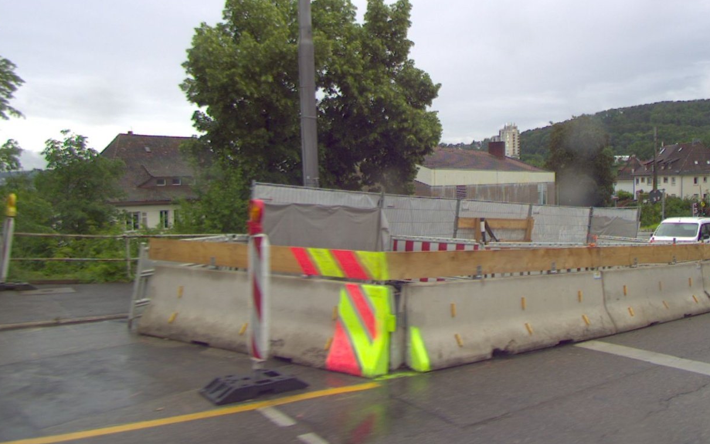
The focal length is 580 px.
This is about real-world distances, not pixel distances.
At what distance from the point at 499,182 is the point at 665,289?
29214 millimetres

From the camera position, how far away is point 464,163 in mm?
35503

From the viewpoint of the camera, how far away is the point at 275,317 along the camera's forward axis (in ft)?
20.4

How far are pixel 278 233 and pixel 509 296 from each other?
494 centimetres

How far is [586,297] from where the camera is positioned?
7571 millimetres

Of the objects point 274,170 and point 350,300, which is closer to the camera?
point 350,300

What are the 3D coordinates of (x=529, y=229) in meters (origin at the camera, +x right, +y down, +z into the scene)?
(5.41, 0.23, 17.55)

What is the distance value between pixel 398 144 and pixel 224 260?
898cm

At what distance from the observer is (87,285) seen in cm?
1090

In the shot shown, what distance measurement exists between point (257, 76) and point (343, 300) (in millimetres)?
8802

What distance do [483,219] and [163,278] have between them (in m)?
10.5

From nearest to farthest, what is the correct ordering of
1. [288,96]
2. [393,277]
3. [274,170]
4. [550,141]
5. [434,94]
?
1. [393,277]
2. [288,96]
3. [274,170]
4. [434,94]
5. [550,141]

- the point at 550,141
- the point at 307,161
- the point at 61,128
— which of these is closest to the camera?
the point at 307,161

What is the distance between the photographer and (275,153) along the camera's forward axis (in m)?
14.4

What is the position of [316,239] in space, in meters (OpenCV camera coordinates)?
(-0.72, 0.31, 11.15)

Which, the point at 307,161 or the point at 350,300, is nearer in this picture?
the point at 350,300

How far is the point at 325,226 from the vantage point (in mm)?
11232

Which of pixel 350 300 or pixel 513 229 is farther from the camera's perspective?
pixel 513 229

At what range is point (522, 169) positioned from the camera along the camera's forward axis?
4253 centimetres

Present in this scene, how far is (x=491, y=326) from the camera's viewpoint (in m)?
6.45

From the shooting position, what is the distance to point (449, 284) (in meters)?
6.18

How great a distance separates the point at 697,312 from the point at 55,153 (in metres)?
34.0

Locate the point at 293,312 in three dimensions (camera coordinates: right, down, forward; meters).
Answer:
(-0.63, 0.91, 6.09)
